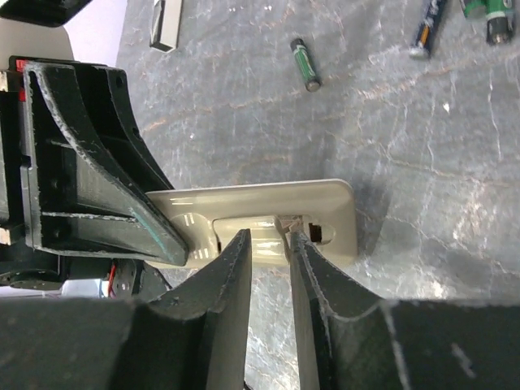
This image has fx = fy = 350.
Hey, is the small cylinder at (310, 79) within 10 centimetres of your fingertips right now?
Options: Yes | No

No

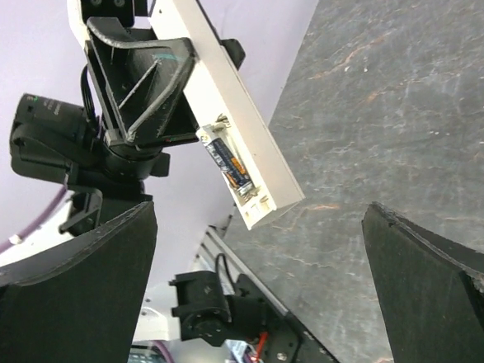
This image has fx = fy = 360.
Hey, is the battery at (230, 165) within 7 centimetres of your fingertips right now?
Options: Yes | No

Yes

